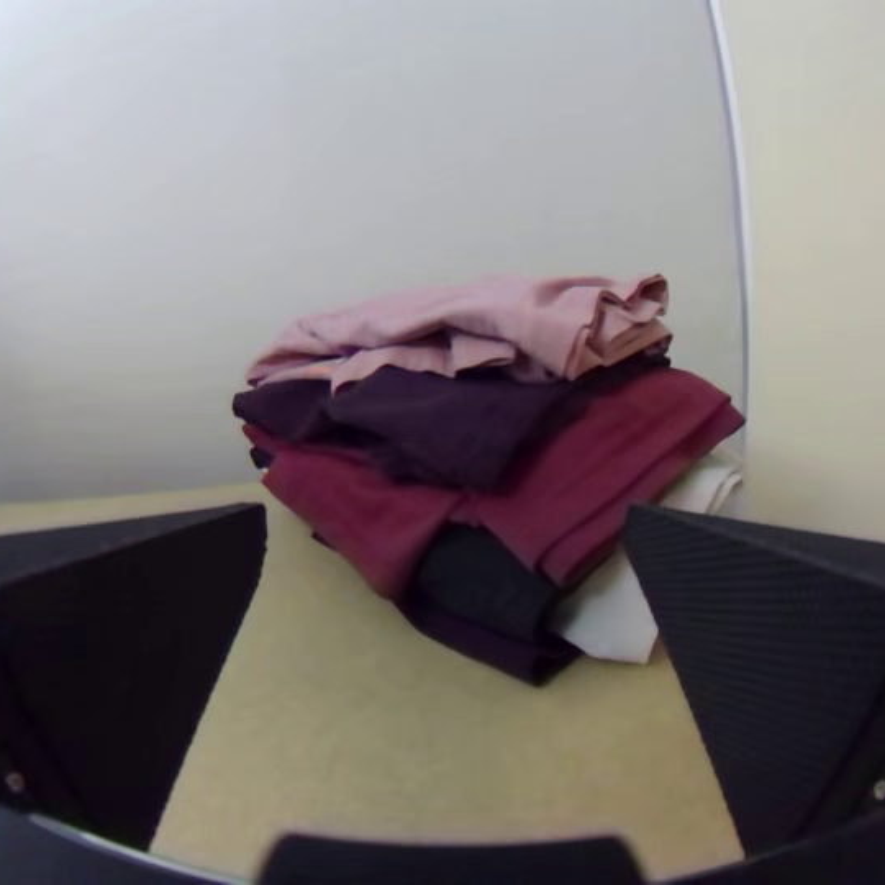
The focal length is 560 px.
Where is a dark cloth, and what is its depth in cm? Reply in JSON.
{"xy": [440, 428], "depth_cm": 27.6}
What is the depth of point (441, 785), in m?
0.188
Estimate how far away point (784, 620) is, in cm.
5.6
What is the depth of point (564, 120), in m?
0.605
